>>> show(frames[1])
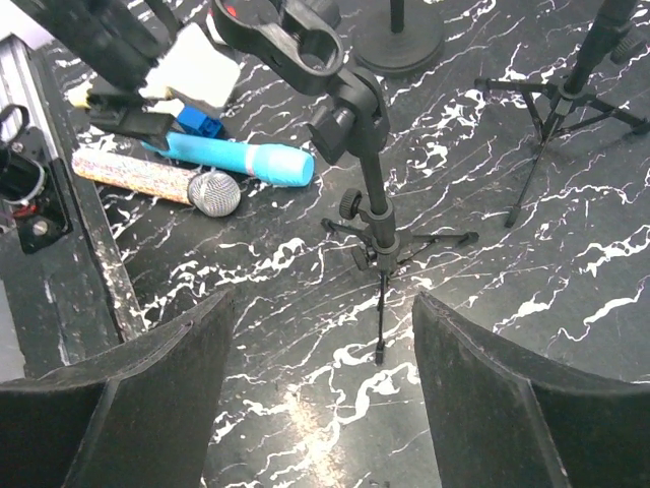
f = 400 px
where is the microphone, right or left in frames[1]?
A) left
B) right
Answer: A
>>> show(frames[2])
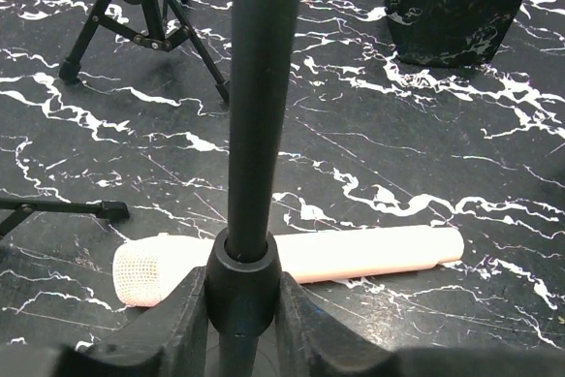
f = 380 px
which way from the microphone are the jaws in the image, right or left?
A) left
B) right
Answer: B
